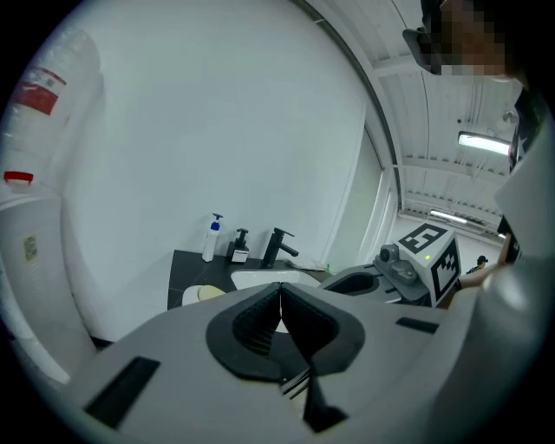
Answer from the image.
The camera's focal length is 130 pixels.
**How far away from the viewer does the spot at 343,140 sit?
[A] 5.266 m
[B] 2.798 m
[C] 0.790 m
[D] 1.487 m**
C

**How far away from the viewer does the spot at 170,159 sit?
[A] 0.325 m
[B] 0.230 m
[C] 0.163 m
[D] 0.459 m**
A

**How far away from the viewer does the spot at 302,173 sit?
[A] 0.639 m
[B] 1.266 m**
A

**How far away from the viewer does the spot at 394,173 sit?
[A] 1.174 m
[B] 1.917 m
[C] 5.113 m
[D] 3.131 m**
B

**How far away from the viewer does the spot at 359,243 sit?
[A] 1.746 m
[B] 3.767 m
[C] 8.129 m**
A

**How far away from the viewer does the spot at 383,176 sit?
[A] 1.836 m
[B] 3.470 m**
A

